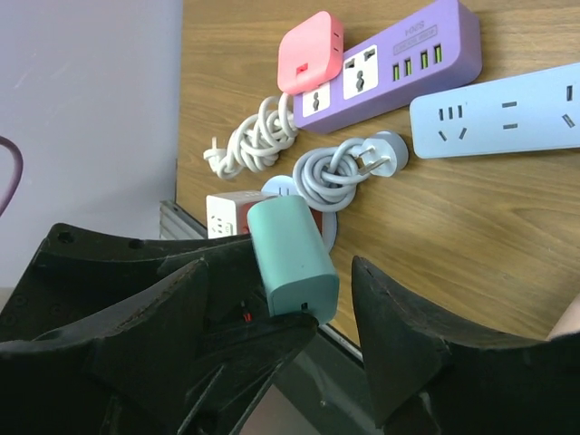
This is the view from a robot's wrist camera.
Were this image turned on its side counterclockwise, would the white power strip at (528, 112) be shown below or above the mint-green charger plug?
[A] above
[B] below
A
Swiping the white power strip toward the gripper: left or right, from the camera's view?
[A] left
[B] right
A
